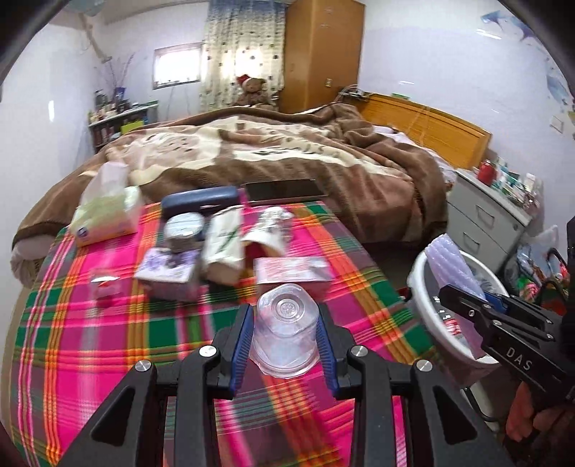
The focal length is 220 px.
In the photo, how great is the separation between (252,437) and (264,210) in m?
0.332

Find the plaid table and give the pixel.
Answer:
[107, 359]

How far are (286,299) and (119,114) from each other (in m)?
2.519

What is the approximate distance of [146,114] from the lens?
152.3cm

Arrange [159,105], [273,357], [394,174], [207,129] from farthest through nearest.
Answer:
1. [159,105]
2. [207,129]
3. [394,174]
4. [273,357]

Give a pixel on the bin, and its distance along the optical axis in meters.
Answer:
(427, 305), 0.238 meters

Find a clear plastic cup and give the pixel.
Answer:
(285, 330)

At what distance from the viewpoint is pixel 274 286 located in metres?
0.198

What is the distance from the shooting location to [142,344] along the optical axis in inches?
7.19

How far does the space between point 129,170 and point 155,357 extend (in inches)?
28.73

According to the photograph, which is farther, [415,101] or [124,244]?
[415,101]

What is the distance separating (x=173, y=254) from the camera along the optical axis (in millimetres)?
234

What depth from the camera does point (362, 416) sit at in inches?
1.81

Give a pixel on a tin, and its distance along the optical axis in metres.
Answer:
(183, 230), 0.238 metres

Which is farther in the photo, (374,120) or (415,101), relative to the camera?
(374,120)

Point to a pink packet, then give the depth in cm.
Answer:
(291,269), 20.7 cm

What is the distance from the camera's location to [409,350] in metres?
0.200

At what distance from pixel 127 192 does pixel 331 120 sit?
1523 mm

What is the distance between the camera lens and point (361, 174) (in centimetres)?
69.3

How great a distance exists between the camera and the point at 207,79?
5.747ft

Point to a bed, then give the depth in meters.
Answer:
(287, 154), 0.717 meters

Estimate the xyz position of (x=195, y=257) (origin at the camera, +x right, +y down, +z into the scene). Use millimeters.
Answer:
(-98, 5, 231)

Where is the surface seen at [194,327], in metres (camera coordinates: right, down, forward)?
(-0.095, 0.078, 0.208)
